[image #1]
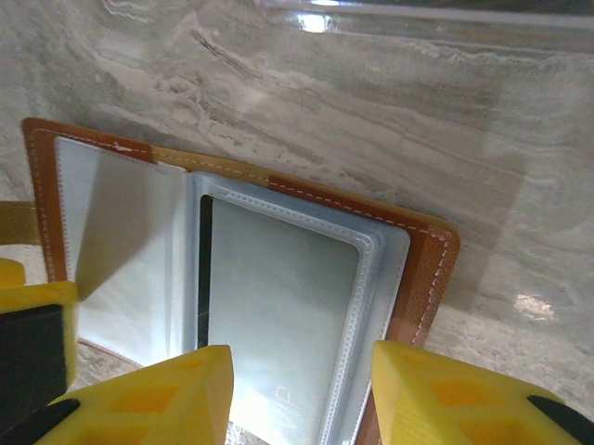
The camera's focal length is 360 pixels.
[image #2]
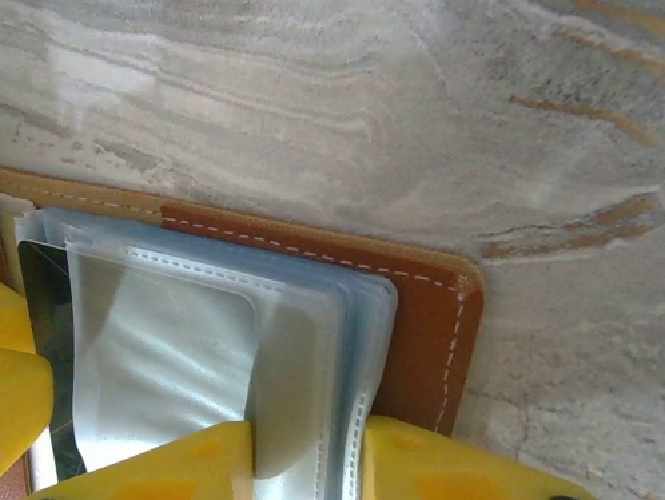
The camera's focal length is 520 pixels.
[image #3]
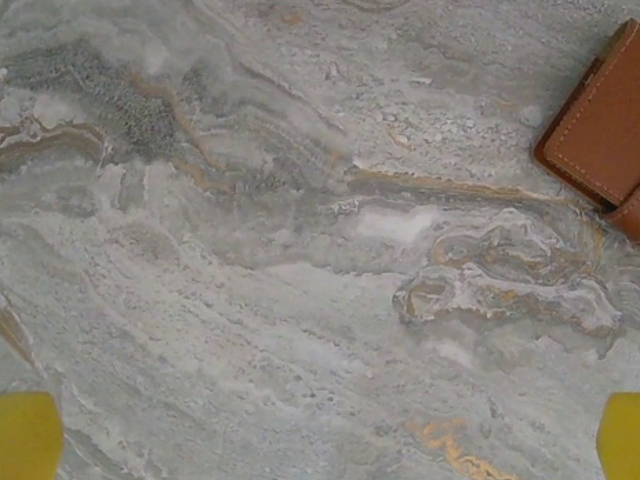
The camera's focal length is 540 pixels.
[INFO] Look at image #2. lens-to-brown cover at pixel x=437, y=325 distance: 86 millimetres
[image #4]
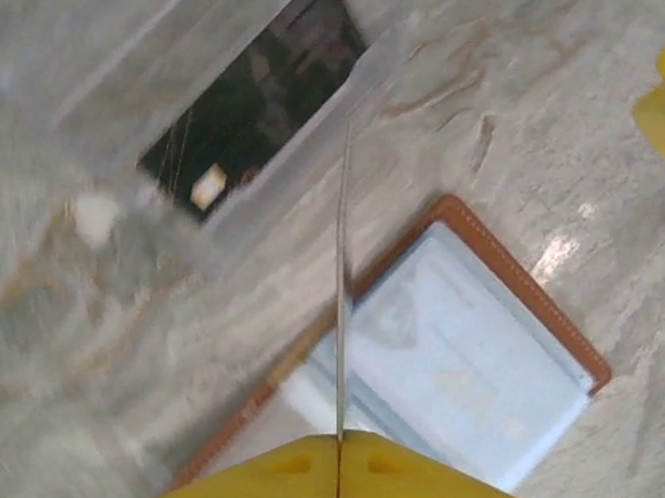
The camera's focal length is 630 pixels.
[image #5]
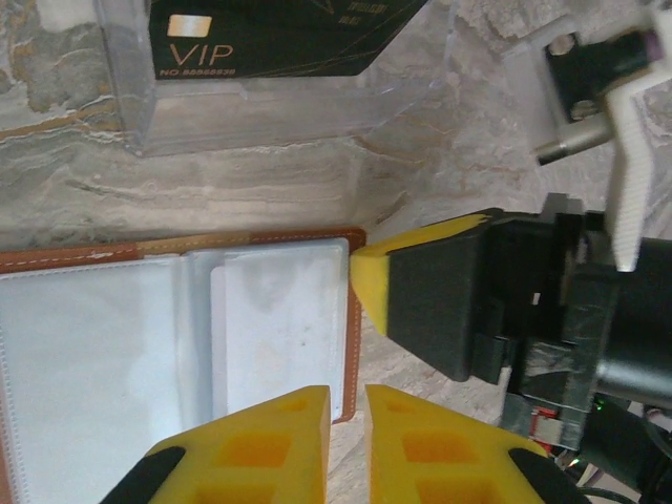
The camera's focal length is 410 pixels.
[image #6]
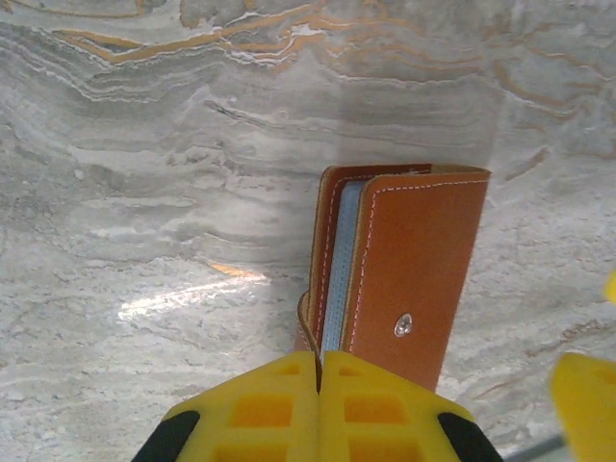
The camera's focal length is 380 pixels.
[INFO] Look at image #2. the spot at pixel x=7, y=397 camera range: 88 millimetres
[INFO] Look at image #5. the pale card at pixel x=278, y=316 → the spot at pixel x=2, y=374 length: 92 millimetres
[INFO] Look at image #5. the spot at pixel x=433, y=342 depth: 158 millimetres
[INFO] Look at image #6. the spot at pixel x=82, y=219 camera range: 121 millimetres
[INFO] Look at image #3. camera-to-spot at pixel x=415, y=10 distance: 249 millimetres
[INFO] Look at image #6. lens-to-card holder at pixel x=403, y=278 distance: 126 millimetres
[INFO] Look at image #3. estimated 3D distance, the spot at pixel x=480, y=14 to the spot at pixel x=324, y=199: 114 millimetres
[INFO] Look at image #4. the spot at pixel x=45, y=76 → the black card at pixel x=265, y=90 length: 76 millimetres
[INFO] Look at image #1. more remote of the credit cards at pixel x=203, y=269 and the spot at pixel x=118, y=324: the spot at pixel x=118, y=324
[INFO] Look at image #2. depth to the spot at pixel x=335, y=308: 78 millimetres
